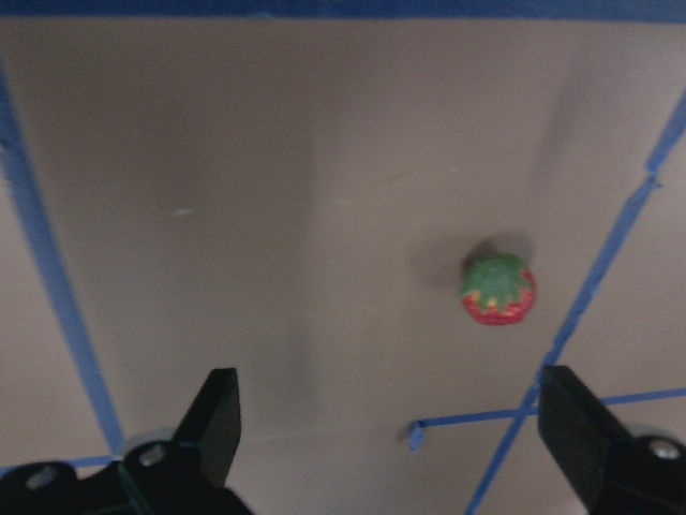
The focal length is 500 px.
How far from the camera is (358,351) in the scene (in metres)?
0.252

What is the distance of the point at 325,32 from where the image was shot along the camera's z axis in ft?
0.525

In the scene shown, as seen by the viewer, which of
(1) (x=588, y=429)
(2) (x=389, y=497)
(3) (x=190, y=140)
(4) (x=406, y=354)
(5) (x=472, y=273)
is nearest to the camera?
(1) (x=588, y=429)

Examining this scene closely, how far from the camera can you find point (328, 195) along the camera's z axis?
19.6 centimetres

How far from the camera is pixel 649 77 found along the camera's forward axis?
0.600 feet

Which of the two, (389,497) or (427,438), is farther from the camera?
(389,497)

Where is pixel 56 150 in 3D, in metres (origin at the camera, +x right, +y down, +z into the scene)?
(-0.101, -0.036, 0.170)

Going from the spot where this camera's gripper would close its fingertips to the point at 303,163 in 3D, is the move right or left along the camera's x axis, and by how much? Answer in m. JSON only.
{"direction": "left", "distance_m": 0.029}

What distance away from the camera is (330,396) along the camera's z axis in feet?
0.888

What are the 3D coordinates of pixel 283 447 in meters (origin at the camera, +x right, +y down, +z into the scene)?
(-0.040, 0.113, 0.294)

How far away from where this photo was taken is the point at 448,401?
28.9cm

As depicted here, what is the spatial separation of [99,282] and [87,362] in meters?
0.050

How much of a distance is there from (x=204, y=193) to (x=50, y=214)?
0.183 ft

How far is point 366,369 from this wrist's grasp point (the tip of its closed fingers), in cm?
10.5

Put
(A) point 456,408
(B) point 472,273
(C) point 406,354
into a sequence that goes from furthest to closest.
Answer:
(A) point 456,408, (C) point 406,354, (B) point 472,273

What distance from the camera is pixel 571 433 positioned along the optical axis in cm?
12.2

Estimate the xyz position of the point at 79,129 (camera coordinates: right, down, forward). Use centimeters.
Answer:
(-9.1, -4.2, 16.7)

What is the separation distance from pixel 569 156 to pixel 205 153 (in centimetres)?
14.0

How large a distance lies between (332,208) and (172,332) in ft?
0.314

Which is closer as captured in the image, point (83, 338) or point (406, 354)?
point (83, 338)

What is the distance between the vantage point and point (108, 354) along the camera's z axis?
231 millimetres

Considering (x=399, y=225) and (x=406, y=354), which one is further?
(x=406, y=354)

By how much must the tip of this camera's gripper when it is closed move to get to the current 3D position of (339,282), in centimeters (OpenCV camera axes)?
(-1.7, -2.7, 6.4)

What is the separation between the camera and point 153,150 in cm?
17.6

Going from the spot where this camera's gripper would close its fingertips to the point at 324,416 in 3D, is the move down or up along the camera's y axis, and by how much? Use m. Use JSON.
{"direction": "down", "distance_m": 0.051}

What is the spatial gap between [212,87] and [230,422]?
0.105 meters

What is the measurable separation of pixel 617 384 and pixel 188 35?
0.300 meters
